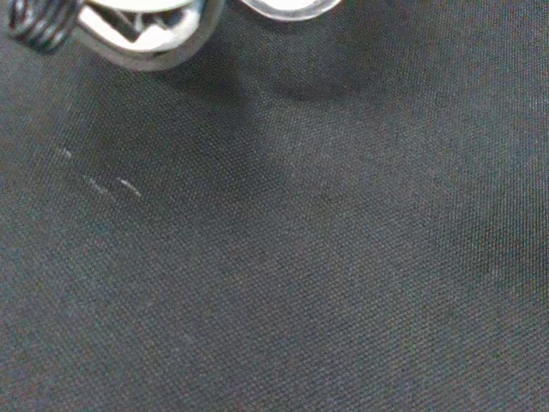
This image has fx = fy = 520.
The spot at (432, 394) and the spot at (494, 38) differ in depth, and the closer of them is the spot at (432, 394).
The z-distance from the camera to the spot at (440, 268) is 107 mm.
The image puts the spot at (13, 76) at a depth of 114 mm.
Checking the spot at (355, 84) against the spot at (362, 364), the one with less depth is the spot at (362, 364).
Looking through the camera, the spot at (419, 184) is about 115 mm away.
